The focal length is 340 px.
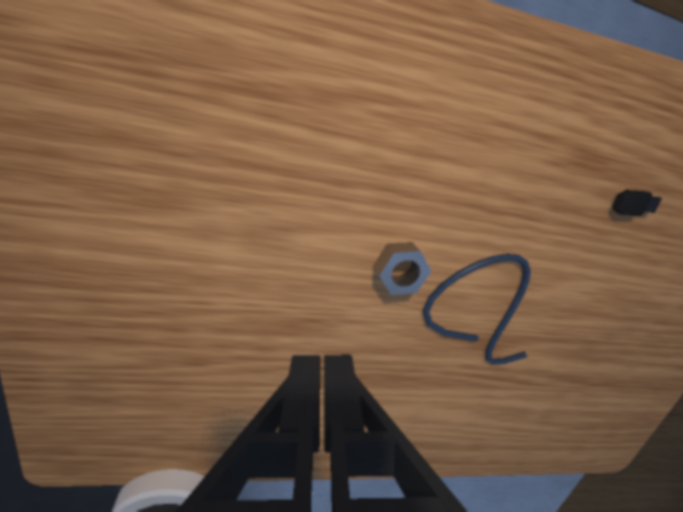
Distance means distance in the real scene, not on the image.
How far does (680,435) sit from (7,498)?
2517 millimetres

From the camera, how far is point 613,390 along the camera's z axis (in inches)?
14.02

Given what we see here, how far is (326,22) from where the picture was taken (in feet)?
0.599

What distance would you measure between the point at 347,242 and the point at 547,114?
152 mm

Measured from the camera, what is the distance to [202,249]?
222mm

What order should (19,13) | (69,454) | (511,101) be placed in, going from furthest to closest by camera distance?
(69,454) > (511,101) > (19,13)

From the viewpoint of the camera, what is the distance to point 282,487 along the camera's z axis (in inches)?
13.14

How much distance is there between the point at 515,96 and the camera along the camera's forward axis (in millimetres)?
216

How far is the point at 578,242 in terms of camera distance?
27.1 cm

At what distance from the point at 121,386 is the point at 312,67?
259 millimetres

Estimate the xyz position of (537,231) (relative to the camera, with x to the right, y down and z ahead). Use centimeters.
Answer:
(14.5, -1.9, 26.0)

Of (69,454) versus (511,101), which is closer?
(511,101)

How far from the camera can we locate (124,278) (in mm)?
220

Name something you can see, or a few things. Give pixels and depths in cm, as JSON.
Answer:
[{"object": "nut", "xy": [407, 278], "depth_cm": 24.8}, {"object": "plug", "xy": [635, 202], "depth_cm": 25.4}]

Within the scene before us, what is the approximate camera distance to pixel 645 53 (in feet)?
0.720

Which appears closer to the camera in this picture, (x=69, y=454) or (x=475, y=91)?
(x=475, y=91)

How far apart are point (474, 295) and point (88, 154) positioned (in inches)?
10.82

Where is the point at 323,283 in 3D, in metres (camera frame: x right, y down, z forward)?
(-0.013, 0.020, 0.248)
